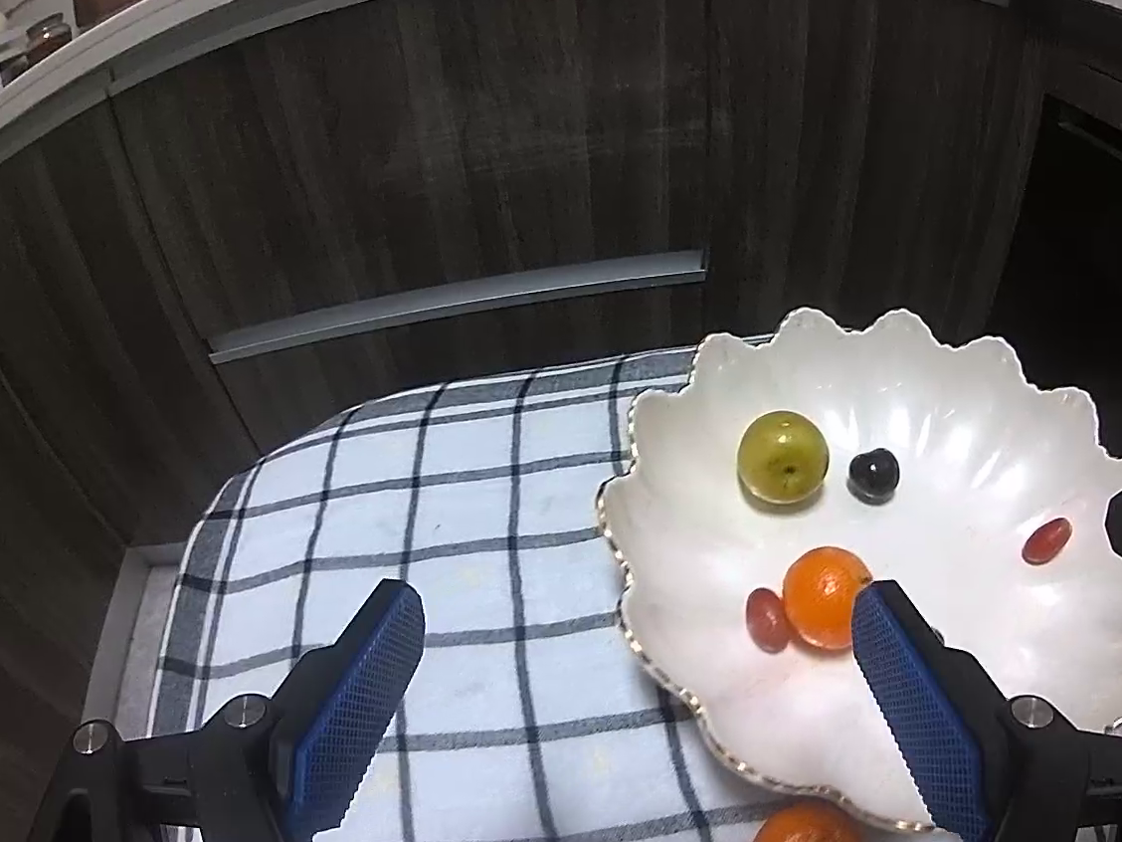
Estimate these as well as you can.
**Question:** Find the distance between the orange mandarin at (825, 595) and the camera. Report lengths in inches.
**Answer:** 9.5 in.

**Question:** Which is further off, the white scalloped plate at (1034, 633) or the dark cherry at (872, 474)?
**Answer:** The dark cherry.

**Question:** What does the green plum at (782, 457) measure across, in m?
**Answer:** 0.048 m.

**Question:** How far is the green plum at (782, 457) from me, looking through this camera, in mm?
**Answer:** 299 mm.

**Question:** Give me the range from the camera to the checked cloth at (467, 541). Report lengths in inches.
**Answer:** 12.5 in.

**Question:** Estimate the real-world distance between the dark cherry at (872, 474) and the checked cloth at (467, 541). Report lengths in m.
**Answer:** 0.222 m.

